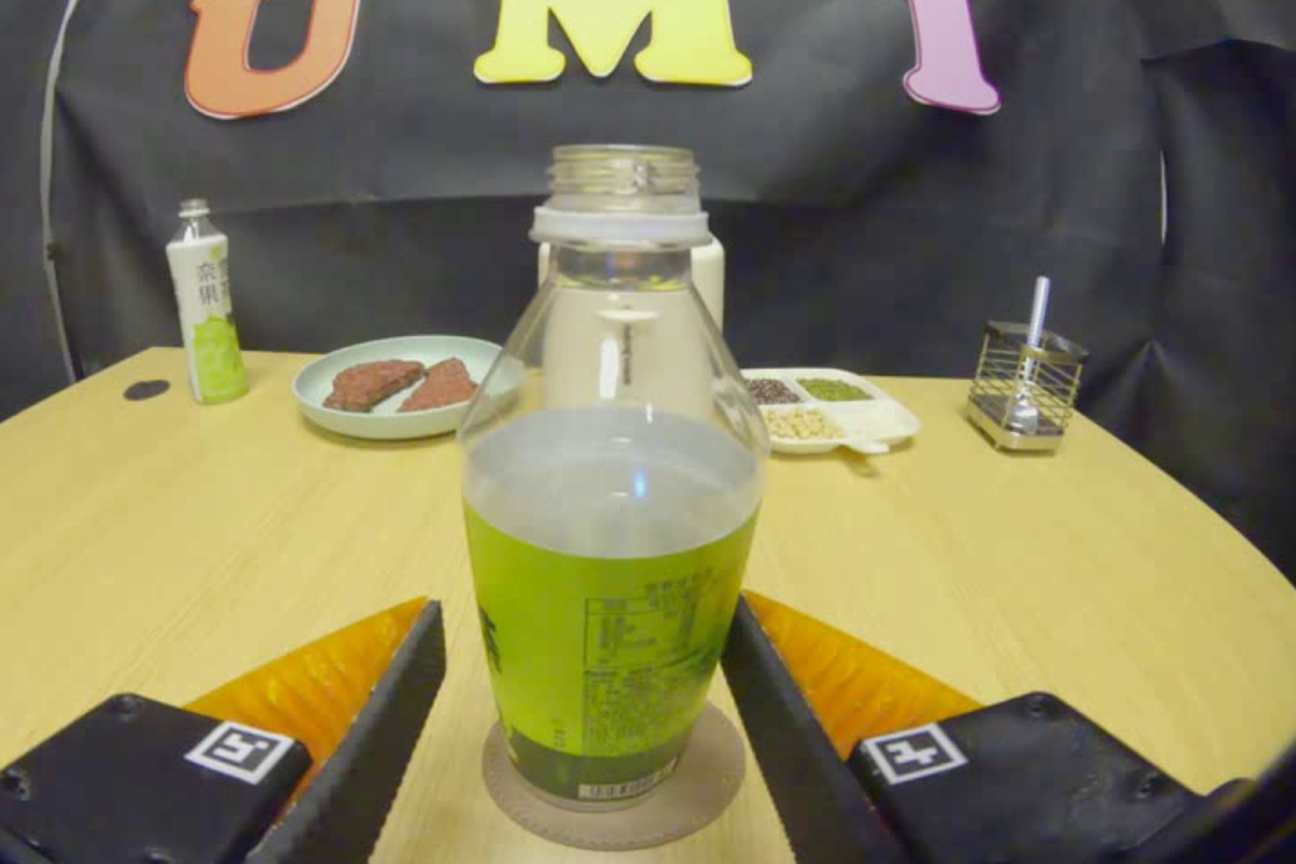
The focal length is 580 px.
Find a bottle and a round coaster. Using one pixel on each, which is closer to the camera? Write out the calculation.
Bottle: pixel (613, 436), depth ≈ 10.2 cm
Round coaster: pixel (685, 803), depth ≈ 13.5 cm
Compare the depths: 10.2 < 13.5
Closer to the camera: bottle
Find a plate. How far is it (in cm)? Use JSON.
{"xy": [380, 423], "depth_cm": 38.8}
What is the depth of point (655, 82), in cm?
58.4
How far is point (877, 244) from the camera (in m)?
0.631
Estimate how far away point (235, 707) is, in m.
0.078
